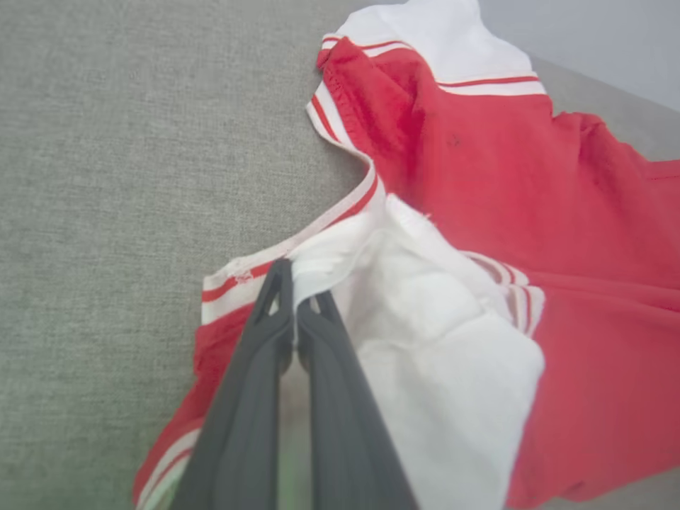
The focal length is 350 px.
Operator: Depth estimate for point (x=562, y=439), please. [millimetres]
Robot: 161mm
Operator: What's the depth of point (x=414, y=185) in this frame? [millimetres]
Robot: 185mm
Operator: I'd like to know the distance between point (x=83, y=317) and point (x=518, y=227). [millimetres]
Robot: 208mm
